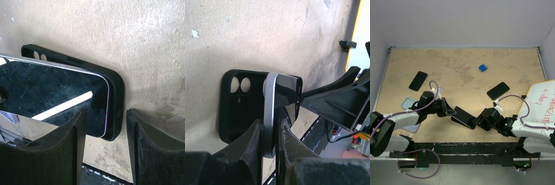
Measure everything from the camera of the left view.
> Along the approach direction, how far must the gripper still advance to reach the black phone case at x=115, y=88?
0.008 m.
